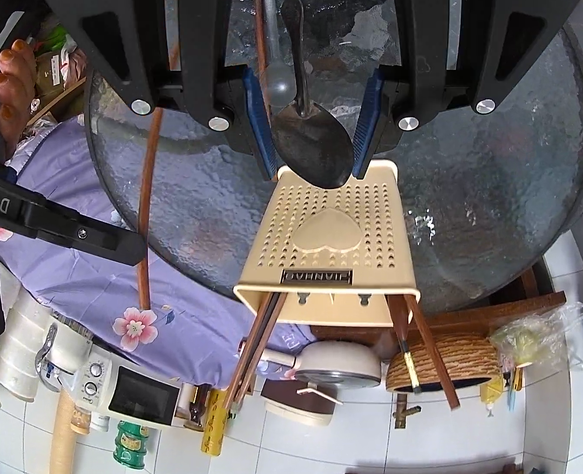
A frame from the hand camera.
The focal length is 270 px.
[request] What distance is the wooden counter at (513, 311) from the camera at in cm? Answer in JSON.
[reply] {"result_cm": 50.5}
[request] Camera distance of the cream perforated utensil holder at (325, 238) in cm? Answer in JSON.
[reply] {"result_cm": 21.3}
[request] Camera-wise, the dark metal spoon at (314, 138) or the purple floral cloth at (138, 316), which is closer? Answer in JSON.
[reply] {"result": "dark metal spoon"}
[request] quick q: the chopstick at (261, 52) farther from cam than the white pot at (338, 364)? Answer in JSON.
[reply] {"result": false}
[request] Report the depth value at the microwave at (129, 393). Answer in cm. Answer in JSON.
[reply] {"result_cm": 71.5}
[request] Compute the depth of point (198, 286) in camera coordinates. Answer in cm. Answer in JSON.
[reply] {"result_cm": 73.7}
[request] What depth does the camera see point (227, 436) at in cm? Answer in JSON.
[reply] {"result_cm": 107.2}
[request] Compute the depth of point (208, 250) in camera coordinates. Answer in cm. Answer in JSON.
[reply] {"result_cm": 48.0}
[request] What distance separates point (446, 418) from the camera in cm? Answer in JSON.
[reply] {"result_cm": 73.1}
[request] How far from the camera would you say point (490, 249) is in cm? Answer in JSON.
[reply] {"result_cm": 33.8}
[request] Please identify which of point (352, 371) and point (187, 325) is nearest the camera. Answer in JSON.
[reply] {"result": "point (352, 371)"}
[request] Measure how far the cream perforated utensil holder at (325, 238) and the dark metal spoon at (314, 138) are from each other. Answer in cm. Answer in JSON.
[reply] {"result_cm": 10.6}
